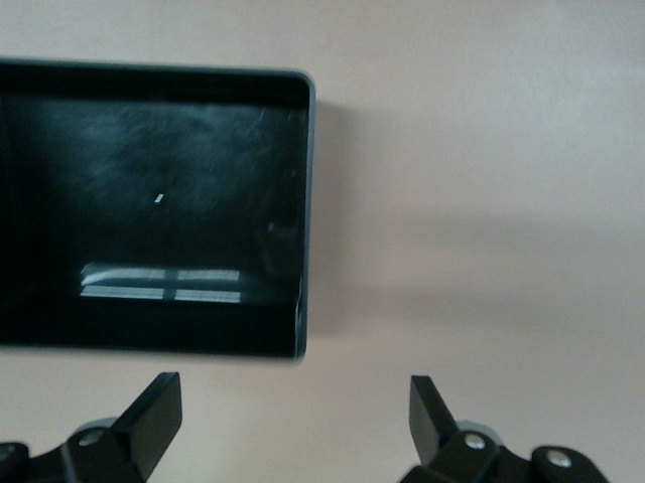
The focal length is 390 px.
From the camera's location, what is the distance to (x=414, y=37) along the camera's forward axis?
36.3 cm

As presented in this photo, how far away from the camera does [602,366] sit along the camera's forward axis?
18.11 inches

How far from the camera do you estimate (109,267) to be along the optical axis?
1.391 feet

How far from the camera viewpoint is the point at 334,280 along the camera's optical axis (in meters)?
0.433

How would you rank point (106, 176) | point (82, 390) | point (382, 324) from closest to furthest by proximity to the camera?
point (106, 176)
point (382, 324)
point (82, 390)

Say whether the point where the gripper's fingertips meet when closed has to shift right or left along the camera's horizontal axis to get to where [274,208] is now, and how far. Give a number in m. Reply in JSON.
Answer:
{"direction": "left", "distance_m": 0.041}

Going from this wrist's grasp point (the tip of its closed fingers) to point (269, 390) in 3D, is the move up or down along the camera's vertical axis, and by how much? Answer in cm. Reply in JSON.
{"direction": "down", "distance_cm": 12.1}

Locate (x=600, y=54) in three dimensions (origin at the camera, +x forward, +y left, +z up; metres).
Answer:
(0.365, -0.260, 0.178)

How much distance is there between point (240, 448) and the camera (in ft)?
1.644

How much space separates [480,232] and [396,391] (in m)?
0.216

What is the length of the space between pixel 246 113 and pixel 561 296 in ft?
1.292

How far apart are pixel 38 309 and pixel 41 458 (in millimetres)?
355

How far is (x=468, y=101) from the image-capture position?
1.240ft

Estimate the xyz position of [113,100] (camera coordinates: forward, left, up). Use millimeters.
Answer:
(372, 204, 138)

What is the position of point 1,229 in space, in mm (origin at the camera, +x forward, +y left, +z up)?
(389, 326, 13)

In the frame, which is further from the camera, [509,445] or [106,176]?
[509,445]

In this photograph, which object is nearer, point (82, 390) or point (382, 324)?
point (382, 324)

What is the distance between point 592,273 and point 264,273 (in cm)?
36.1

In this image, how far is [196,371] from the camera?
0.469 meters

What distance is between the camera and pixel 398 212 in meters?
0.411

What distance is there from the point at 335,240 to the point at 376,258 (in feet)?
0.160

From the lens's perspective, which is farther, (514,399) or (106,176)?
(514,399)

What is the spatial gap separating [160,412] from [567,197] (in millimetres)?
425

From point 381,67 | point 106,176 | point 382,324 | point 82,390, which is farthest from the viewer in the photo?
point 82,390

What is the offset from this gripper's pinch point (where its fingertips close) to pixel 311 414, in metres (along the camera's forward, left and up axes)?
(0.320, 0.006, -0.154)

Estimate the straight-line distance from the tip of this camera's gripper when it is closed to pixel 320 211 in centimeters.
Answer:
26.5

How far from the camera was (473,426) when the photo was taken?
479 millimetres
